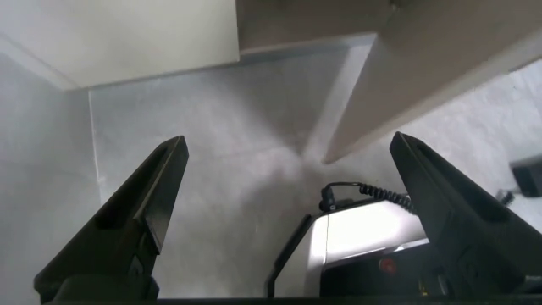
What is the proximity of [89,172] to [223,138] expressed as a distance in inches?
13.55

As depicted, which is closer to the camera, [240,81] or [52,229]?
[52,229]

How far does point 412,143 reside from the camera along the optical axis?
0.386 feet

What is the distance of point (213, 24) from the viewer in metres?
0.533

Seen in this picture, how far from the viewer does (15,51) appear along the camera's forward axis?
497mm

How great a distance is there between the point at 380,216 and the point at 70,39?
642mm

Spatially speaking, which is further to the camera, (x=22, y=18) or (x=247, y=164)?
(x=247, y=164)

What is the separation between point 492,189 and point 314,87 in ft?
1.935

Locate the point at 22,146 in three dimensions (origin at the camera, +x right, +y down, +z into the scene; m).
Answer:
(-0.449, -0.017, 0.504)

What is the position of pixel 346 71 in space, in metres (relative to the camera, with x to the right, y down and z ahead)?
(0.241, -0.255, 0.836)

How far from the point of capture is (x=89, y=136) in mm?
716

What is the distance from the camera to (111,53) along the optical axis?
0.550 metres

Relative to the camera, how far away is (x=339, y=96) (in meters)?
0.823

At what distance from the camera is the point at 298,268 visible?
1.583ft

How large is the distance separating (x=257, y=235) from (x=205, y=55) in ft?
1.522

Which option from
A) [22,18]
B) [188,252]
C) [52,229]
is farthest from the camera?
[188,252]

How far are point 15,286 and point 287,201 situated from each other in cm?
55.3

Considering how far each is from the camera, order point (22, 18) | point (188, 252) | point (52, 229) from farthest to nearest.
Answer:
point (188, 252) > point (52, 229) > point (22, 18)

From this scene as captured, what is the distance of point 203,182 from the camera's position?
0.742m

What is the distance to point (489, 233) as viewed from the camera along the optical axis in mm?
78

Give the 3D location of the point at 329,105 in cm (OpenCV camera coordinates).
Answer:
(18.4, -14.8, 81.6)

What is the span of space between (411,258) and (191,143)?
581mm
